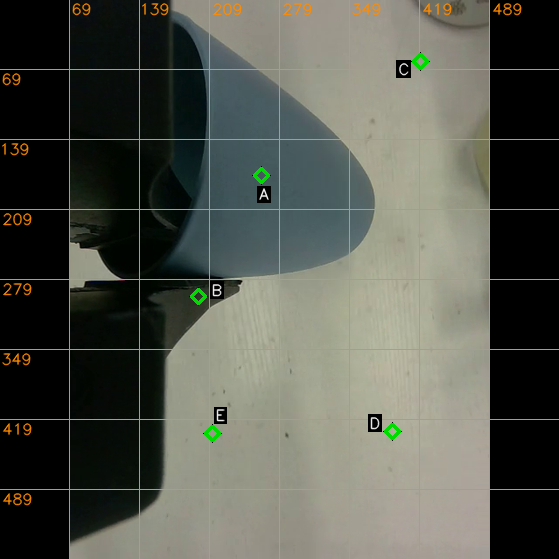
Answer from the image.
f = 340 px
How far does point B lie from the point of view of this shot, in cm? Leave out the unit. 9.2
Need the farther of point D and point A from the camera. point D
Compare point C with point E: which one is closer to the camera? point C
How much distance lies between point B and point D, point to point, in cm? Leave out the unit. 22.4
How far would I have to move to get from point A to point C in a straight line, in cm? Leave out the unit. 21.2
